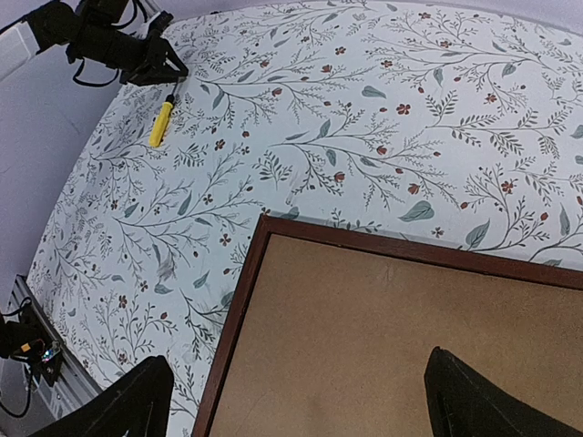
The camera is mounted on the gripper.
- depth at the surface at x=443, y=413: 0.08 meters
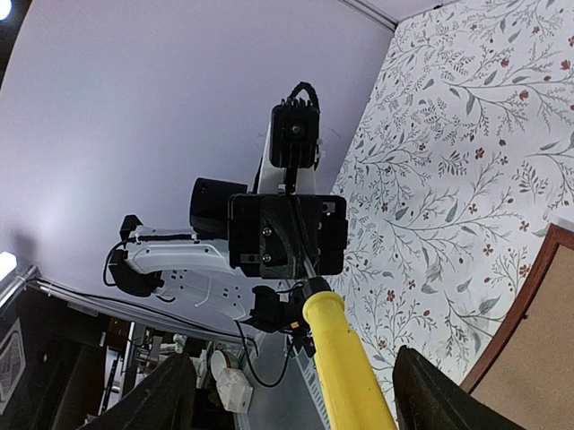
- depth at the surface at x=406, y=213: 0.47 meters
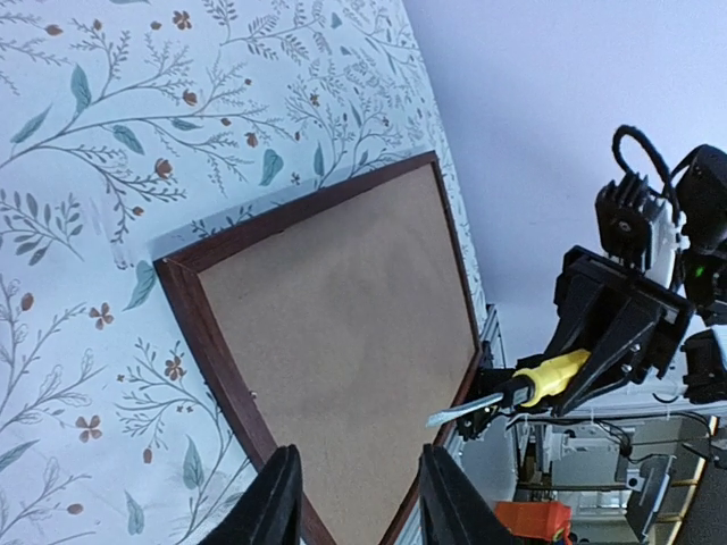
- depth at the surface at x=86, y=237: 0.15 meters
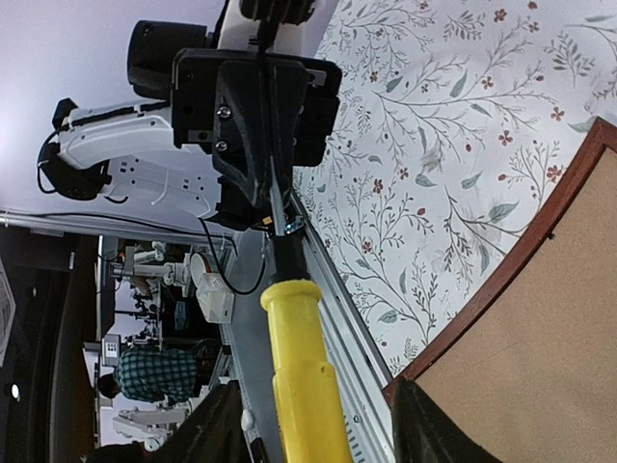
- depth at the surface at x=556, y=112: 0.20 meters
